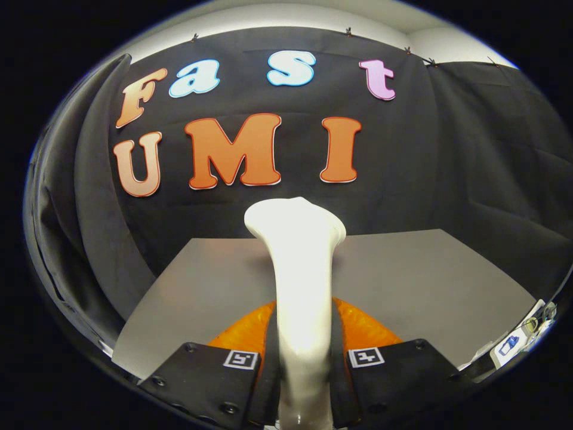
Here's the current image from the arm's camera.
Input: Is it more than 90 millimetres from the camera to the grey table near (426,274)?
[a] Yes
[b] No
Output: [a]
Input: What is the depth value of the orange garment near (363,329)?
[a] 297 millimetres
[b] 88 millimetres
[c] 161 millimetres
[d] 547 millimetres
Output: [b]
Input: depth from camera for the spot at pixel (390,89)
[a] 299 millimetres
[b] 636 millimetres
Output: [b]
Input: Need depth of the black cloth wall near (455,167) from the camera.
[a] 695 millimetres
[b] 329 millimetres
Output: [a]
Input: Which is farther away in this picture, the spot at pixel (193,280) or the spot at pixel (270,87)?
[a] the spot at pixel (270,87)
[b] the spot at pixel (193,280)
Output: [a]
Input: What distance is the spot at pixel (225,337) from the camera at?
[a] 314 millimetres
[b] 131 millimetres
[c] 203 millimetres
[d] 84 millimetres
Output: [d]
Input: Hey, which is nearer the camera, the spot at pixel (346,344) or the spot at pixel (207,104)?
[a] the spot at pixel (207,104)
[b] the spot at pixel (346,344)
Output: [b]
